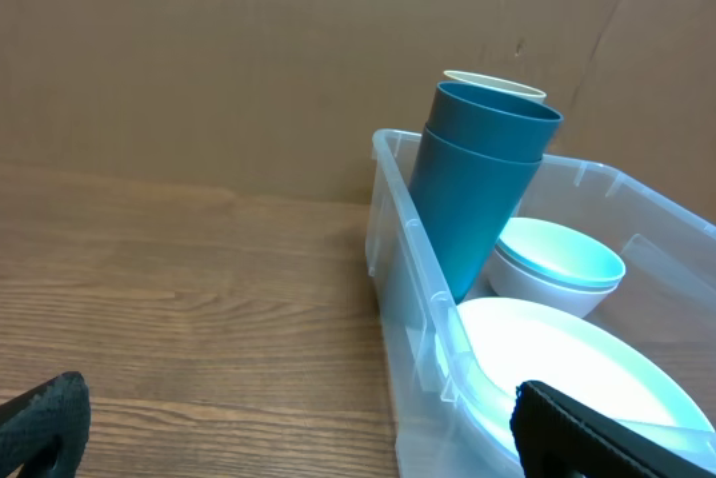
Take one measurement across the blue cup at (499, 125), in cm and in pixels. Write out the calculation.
Actual size ≈ 8.1 cm
Edge pixels: (433, 107), (550, 139)
Size in the image = sqrt((550 - 433)^2 + (139 - 107)^2) = 121 px
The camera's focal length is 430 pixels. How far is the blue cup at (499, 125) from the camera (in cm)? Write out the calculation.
Distance = focal length * actual size / size in the image = 430 * 8.1 / 121 = 28.8 cm
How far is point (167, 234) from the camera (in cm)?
47.6
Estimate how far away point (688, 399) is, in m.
0.307
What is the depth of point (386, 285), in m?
0.379
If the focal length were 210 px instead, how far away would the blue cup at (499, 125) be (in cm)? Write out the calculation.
Distance = focal length * actual size / size in the image = 210 * 8.1 / 121 = 14.1 cm
